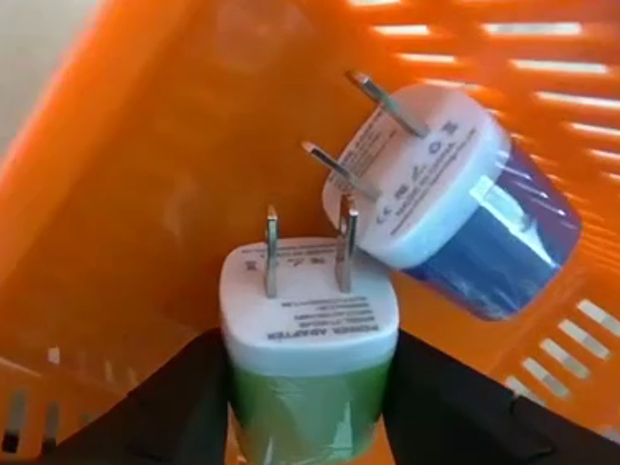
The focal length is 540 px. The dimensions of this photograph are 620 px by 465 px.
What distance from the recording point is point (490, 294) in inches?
3.56

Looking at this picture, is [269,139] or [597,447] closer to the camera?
[597,447]

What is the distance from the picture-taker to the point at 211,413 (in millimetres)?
77

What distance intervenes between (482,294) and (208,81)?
57 mm

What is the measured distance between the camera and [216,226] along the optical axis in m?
0.102

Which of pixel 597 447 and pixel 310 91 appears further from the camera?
pixel 310 91

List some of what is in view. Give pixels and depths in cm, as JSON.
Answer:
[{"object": "green charger", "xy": [307, 366], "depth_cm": 8.0}, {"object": "orange tray", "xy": [157, 200], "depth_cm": 9.4}]

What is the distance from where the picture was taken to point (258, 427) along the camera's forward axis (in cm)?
8.7

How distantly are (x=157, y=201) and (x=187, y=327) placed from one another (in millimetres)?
30

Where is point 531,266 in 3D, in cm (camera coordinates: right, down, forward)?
(3.5, 0.6, 8.9)

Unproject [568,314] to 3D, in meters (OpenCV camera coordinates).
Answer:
(0.074, 0.024, 0.161)

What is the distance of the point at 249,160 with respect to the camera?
98 mm

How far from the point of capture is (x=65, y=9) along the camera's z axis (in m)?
0.077

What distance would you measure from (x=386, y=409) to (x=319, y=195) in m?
0.043

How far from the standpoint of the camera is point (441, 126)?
8.4cm

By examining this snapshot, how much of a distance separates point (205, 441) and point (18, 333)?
4.7 centimetres

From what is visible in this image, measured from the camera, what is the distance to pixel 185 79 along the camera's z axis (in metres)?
0.086
